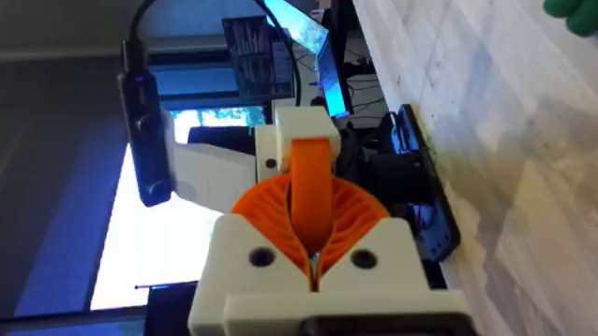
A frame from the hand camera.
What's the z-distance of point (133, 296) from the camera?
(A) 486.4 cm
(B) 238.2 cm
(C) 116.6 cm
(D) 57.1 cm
B
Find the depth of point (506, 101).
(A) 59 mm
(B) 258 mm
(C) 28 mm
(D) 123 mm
B
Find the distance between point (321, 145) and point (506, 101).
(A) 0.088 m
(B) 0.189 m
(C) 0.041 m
B
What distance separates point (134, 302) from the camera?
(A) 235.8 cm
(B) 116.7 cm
A
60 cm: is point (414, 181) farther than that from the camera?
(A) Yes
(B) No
B
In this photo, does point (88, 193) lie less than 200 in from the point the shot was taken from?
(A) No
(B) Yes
B
